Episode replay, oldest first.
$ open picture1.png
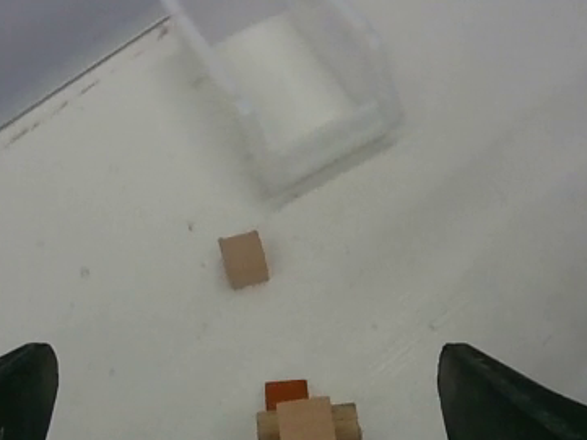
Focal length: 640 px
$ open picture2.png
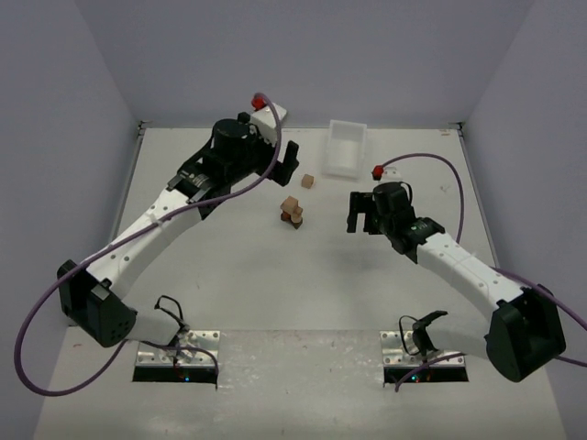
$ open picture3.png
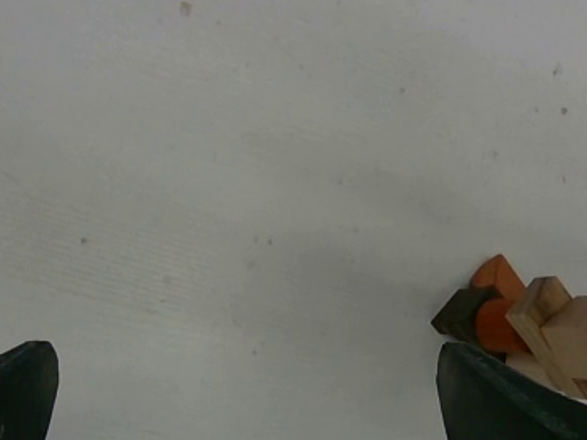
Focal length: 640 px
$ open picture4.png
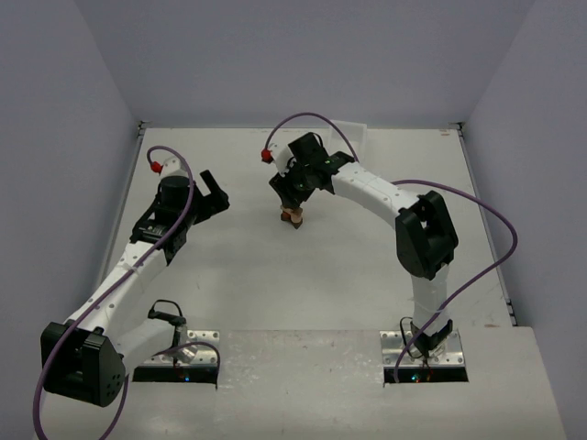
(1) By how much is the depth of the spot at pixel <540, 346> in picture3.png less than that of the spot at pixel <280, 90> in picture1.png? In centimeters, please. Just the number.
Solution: 24.1
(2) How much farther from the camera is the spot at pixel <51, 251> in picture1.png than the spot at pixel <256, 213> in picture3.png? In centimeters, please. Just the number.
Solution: 15.2
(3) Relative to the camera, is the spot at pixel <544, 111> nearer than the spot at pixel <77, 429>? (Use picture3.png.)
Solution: Nope
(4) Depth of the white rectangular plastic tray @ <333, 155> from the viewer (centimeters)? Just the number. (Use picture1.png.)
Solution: 50.6
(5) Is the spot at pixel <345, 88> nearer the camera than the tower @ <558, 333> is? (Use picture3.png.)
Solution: Nope
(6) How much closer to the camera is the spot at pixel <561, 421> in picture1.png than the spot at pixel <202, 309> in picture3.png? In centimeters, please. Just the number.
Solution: 22.5
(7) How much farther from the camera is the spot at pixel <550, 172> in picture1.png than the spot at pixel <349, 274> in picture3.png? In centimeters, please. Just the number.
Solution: 18.4
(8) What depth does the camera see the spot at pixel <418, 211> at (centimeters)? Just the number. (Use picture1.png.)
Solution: 51.7
